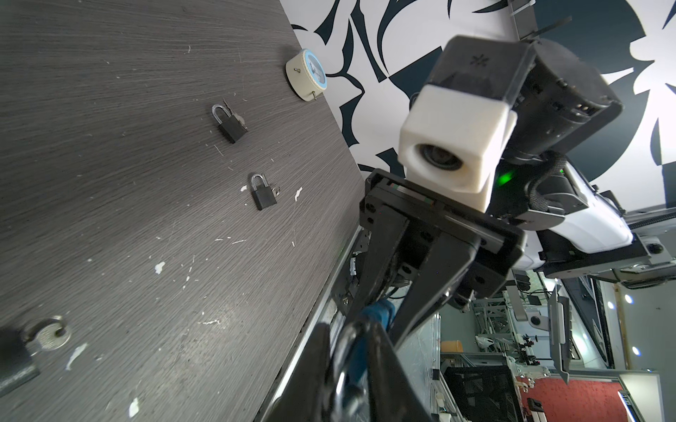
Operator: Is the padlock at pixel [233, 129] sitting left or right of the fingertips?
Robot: Left
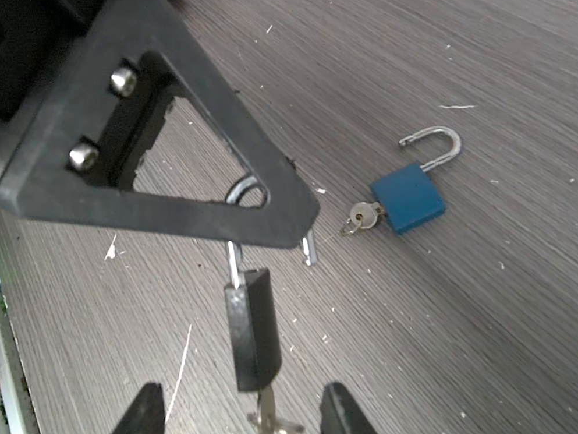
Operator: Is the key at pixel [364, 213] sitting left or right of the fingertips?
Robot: Right
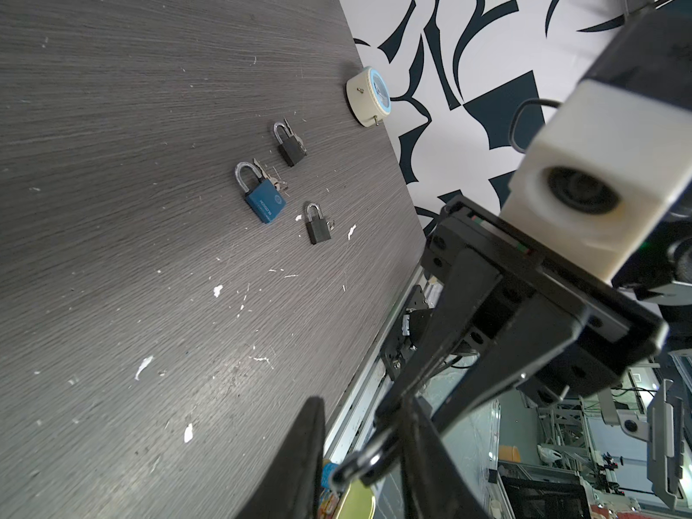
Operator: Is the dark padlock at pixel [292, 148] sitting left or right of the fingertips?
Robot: Left
